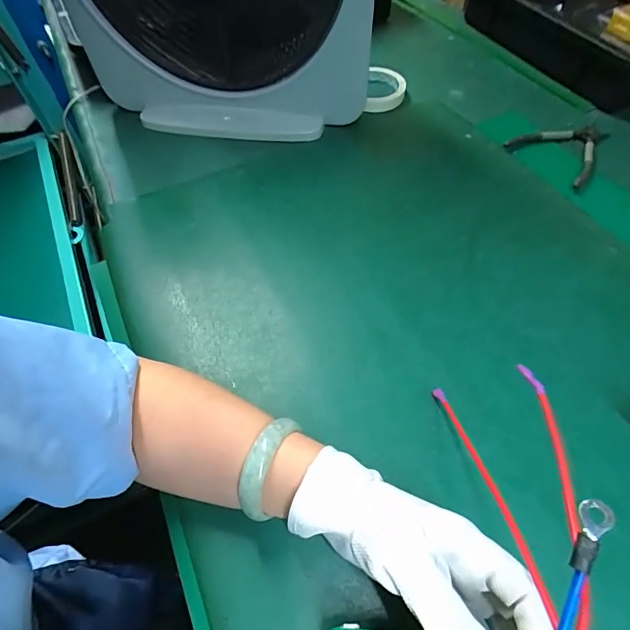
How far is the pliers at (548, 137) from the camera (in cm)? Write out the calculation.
Opposite edges: (506, 141), (584, 188)
Physical span across the view ≈ 11.9 cm
Span in pixels = √((584 - 506)² + (188 - 141)²) = 91 px
Focal length ≈ 410 px
Distance from the camera = focal length × physical span / span in pixels = 410 × 11.9 / 91 = 53.6 cm
